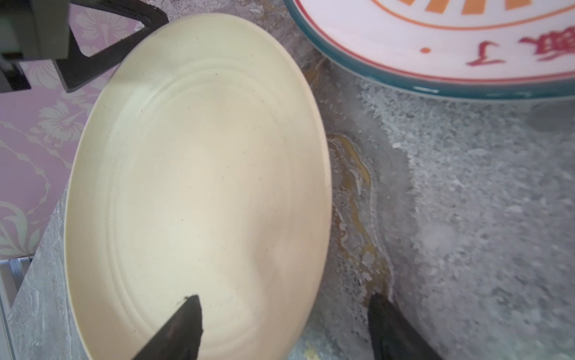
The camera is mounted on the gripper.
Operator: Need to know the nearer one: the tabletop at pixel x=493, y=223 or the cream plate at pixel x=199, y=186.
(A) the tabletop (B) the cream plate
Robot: (A)
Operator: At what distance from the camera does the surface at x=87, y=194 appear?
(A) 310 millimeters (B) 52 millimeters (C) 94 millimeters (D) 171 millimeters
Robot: (D)
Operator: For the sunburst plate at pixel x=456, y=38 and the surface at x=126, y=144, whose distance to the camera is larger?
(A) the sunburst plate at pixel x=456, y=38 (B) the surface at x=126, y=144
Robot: (B)
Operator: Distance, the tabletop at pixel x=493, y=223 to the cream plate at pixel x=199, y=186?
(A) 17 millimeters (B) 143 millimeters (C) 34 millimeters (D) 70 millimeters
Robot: (B)
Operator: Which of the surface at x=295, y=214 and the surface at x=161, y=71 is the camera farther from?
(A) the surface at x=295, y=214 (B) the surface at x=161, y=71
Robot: (B)
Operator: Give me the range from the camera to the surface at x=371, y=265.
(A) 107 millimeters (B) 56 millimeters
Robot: (A)
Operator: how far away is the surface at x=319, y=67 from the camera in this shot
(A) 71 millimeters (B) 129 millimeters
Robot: (B)
